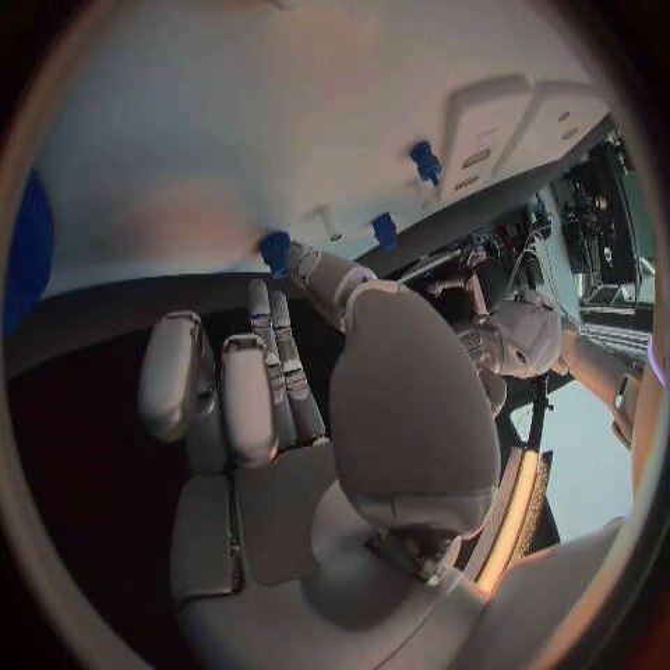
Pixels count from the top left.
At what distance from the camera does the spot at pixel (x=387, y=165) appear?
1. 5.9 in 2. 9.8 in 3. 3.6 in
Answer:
3. 3.6 in
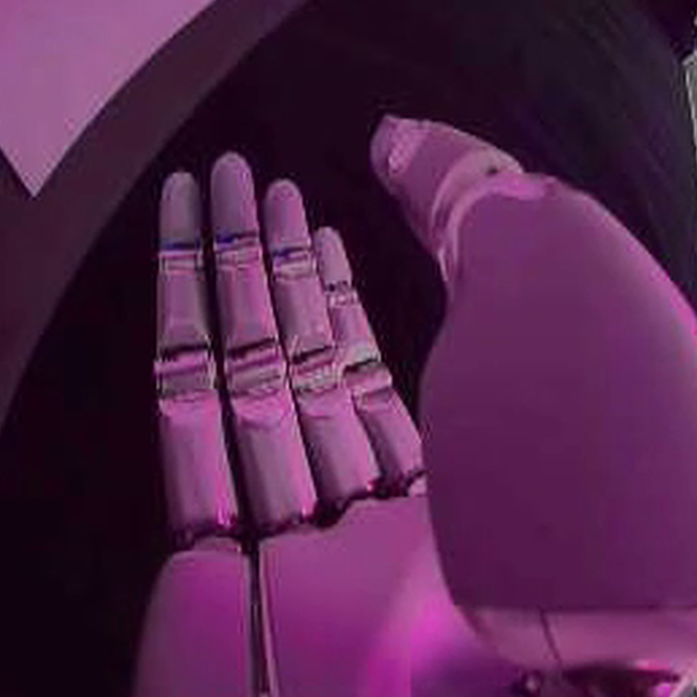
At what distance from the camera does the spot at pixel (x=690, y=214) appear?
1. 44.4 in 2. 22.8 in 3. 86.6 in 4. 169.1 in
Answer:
1. 44.4 in
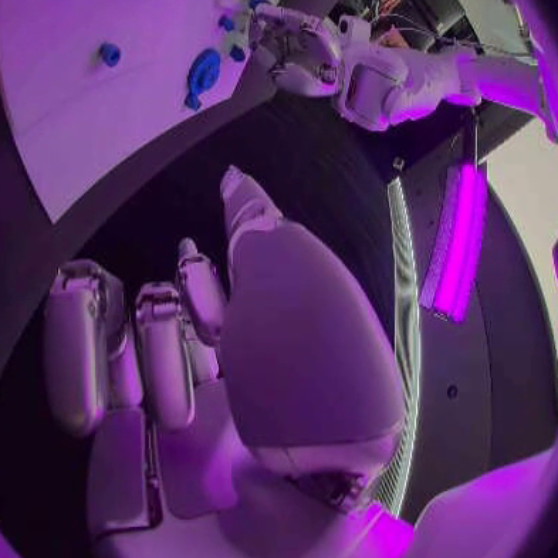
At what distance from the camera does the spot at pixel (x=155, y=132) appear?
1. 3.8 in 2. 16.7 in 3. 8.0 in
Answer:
3. 8.0 in
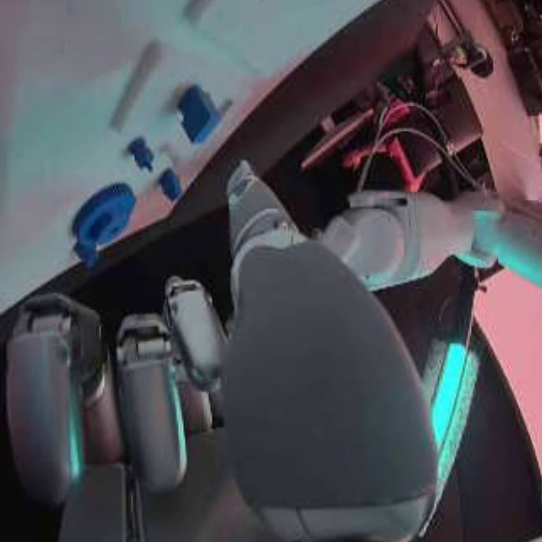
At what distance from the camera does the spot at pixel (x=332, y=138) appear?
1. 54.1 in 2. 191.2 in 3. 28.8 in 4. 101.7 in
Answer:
1. 54.1 in
